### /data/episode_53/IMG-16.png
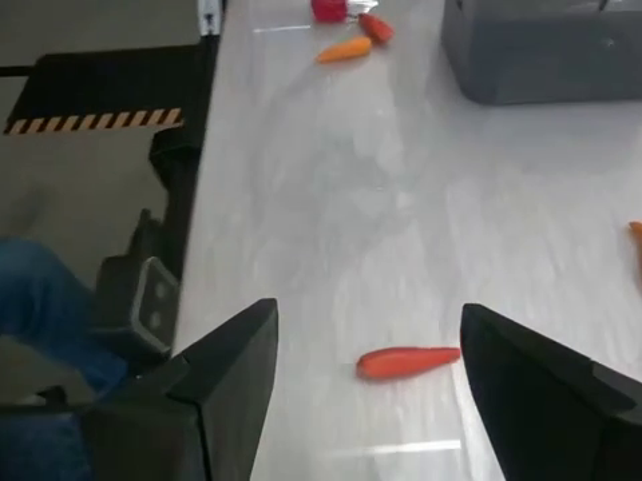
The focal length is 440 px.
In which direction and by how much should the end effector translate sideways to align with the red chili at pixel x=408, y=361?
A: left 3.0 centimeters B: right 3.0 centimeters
B

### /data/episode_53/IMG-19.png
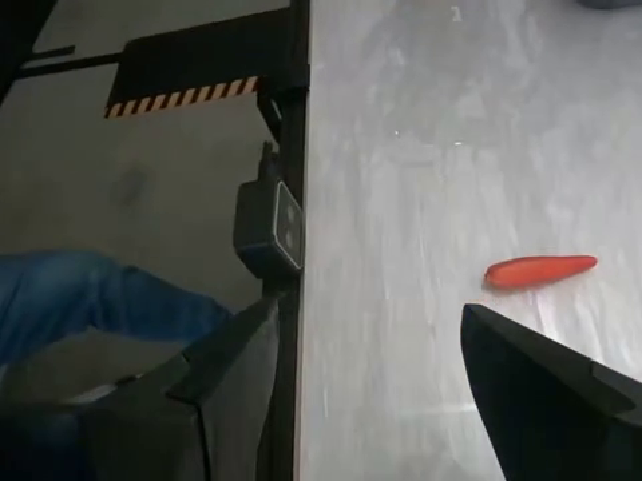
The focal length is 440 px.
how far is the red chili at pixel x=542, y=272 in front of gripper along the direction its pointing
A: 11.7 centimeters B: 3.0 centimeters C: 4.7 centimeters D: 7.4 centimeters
A

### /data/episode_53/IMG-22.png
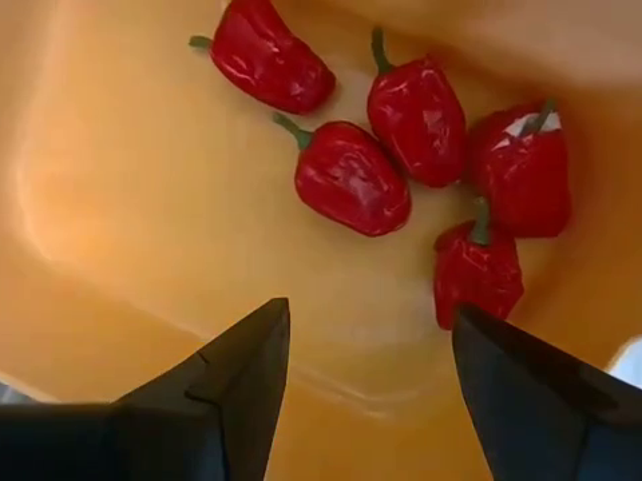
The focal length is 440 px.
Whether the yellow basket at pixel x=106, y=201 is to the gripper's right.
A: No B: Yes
A

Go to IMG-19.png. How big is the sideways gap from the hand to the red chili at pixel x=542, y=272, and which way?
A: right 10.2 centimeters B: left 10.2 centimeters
A

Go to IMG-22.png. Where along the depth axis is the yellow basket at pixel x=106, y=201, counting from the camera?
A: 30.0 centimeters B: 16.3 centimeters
B

